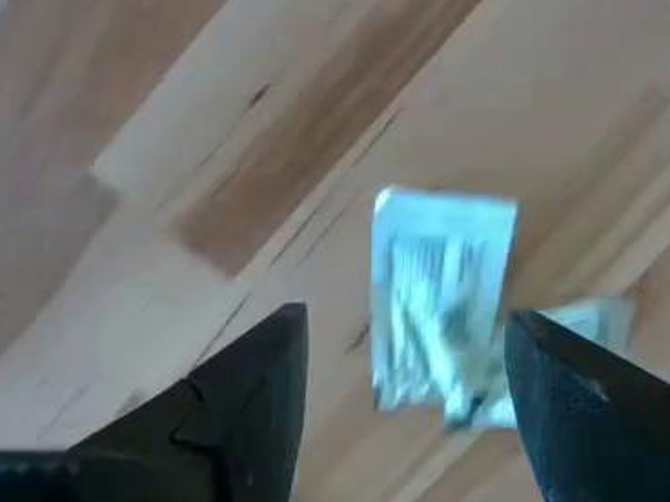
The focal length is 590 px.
Operator: what is distance of the spot at pixel <465, 366> to the camera
(Unit: mm) Reply in plain English.
Robot: Close to 167 mm.
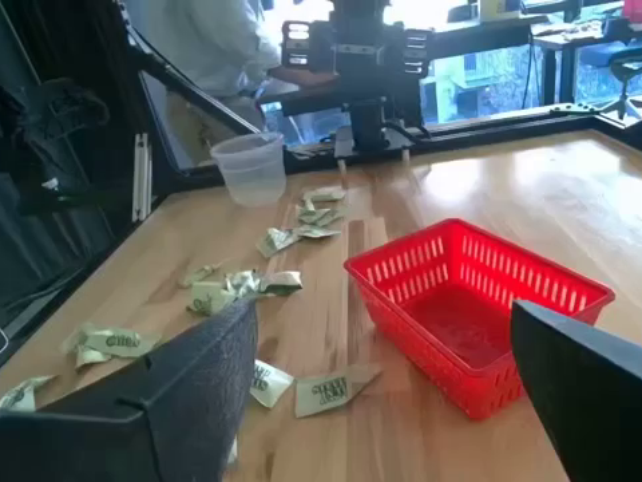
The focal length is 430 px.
Operator: what is distance of the spot at pixel <55, 346> to the camera
(Unit: mm) Reply in plain English.
Robot: Close to 409 mm.
